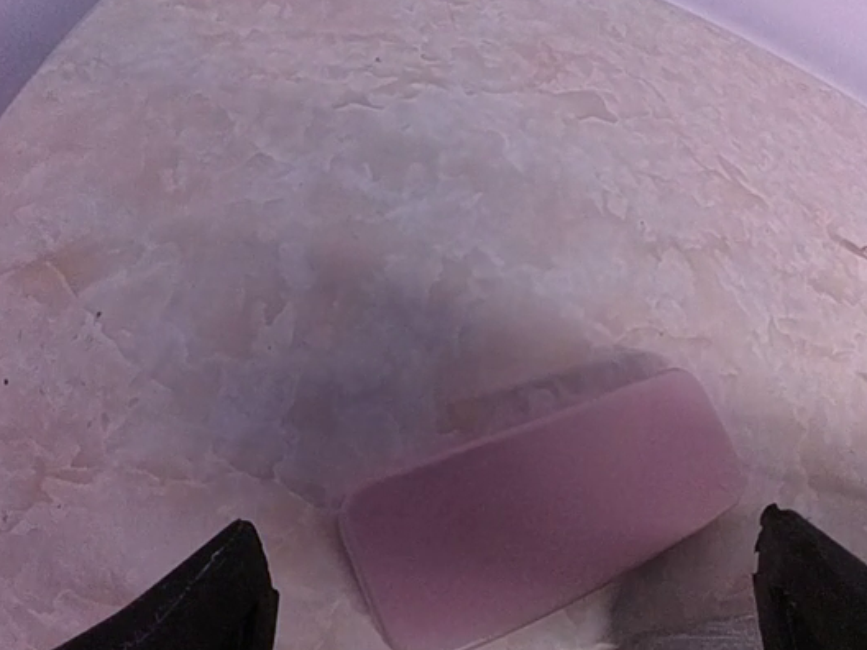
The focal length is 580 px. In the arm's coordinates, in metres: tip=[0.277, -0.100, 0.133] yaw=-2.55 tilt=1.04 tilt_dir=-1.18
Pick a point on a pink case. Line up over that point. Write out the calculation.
Pink case: at (480, 539)
Spot straight below the gripper: (416, 570)
Gap right in the picture ≈ 0.022 m
Gap up in the picture ≈ 0.012 m
Picture right, in the arm's axes = (cos(yaw), sin(yaw)) = (cos(-2.55), sin(-2.55)) = (-0.830, -0.558)
Picture up, in the arm's axes = (-sin(yaw), cos(yaw)) = (0.558, -0.830)
Move = gap right × picture right + gap up × picture up = 0.022 × (-0.830, -0.558) + 0.012 × (0.558, -0.830) = (-0.012, -0.022) m
New position = tip + move = (0.277, -0.100) + (-0.012, -0.022) = (0.265, -0.122) m
Distance to move = √((-0.012)² + (-0.022)²) = 0.025 m
Already lined up (within 0.02 m)? 0.025 ≥ 0.02, so no
